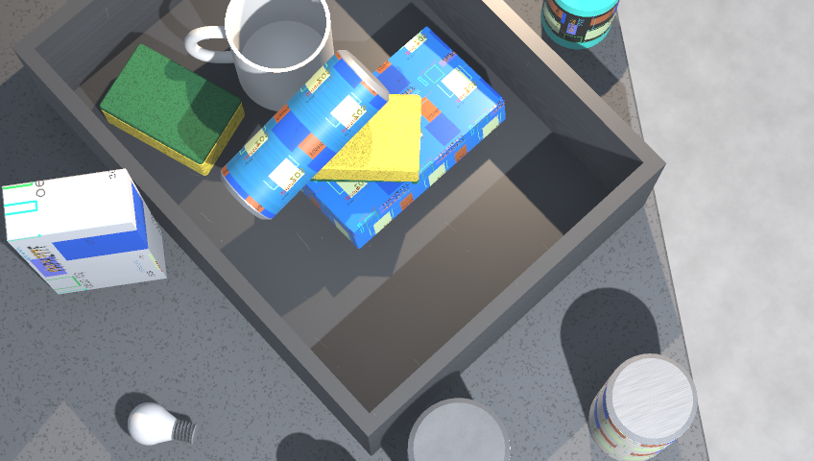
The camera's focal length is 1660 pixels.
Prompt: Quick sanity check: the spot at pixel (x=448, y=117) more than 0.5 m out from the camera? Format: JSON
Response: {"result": true}

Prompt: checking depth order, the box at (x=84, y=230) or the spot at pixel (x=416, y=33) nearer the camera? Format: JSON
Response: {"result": "box at (x=84, y=230)"}

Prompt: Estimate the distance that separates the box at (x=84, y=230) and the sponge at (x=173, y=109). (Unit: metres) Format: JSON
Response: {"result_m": 0.19}

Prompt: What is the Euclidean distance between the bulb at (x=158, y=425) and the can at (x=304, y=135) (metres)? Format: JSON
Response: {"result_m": 0.26}

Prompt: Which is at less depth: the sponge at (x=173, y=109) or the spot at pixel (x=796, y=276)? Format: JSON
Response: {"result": "sponge at (x=173, y=109)"}

